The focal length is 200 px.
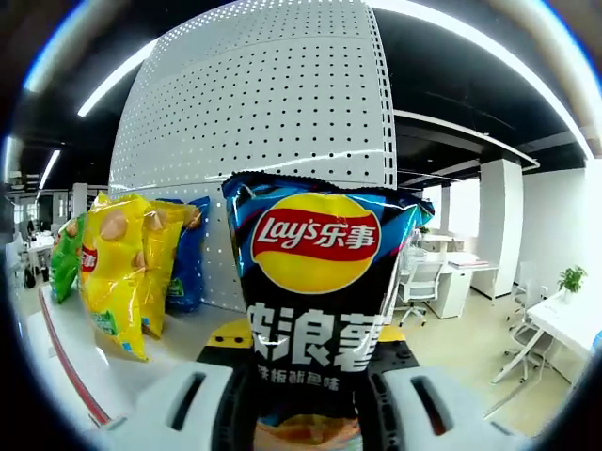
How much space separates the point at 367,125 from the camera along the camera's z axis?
0.835 ft

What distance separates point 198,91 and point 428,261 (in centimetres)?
245.8

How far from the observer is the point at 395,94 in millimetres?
1954

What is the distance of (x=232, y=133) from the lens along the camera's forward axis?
0.281 metres

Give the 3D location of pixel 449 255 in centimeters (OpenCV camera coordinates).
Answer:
(228.4, 47.9, 264.5)

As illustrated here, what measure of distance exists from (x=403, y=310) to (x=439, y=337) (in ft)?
2.253

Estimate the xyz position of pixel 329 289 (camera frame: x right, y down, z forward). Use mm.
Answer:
(6, 20, 61)

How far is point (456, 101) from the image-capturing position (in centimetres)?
171.2

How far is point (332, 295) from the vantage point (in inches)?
2.37

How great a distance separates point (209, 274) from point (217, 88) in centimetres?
34.5

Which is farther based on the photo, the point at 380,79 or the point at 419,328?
the point at 419,328

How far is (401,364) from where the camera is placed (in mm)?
57

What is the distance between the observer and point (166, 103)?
0.294m

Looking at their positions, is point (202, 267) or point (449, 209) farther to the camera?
point (449, 209)

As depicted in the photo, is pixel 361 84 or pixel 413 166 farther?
pixel 413 166

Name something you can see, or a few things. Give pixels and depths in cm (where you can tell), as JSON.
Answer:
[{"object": "blue chip bag", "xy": [314, 300], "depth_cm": 6.0}, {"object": "yellow chip bag", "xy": [118, 267]}, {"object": "perforated back panel", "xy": [273, 113], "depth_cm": 27.1}, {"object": "top shelf", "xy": [103, 367]}]

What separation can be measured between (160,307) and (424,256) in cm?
244.0

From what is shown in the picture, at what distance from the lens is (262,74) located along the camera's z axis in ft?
0.873
